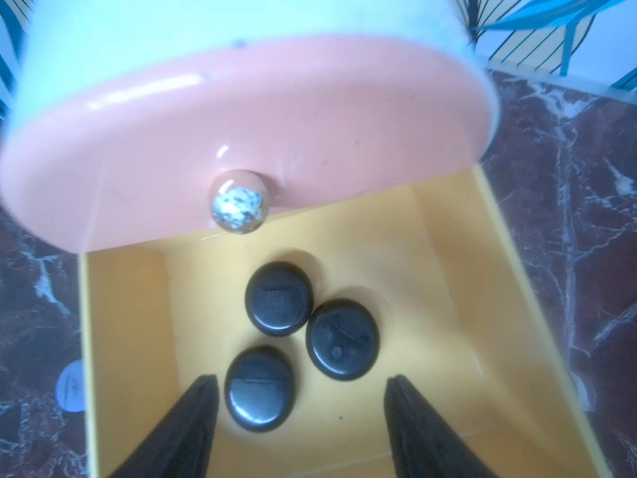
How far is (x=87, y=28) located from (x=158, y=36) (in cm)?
2.5

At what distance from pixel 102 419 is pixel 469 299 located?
0.212 metres

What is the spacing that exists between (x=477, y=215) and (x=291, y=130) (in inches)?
4.31

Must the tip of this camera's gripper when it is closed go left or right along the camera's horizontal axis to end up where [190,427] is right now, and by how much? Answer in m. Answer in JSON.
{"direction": "left", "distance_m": 0.029}

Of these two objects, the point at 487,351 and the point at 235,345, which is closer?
the point at 487,351

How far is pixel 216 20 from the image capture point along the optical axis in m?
0.064

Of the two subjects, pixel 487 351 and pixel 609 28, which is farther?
pixel 609 28

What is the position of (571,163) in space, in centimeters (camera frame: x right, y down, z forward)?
(27.7, -7.7, 31.7)

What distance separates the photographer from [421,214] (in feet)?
0.679

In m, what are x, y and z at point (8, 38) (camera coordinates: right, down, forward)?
(-0.509, -0.308, 0.398)

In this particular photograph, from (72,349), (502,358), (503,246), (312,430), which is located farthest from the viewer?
(72,349)

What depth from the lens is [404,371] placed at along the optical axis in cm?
18.7

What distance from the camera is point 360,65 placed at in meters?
0.069

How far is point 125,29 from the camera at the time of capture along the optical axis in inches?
2.58

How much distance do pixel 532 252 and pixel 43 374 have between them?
561 millimetres

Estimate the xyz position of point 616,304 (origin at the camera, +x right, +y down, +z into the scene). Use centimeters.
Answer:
(28.6, 5.8, 28.3)

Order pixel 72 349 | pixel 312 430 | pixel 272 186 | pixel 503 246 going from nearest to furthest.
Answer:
pixel 272 186 < pixel 503 246 < pixel 312 430 < pixel 72 349

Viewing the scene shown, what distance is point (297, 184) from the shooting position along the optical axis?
11.1 cm

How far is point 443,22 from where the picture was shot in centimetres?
8.4

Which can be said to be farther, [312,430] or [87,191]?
[312,430]

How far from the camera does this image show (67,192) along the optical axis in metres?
0.089

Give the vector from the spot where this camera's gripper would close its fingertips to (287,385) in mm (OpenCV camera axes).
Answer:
(-14, 38, 77)

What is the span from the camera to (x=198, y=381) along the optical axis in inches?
3.35

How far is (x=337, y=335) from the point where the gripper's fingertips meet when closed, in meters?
0.082

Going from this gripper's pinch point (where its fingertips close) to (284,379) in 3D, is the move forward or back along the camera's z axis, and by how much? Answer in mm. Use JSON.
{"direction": "forward", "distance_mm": 77}

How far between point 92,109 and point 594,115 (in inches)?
18.30

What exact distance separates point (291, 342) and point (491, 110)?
0.166 m
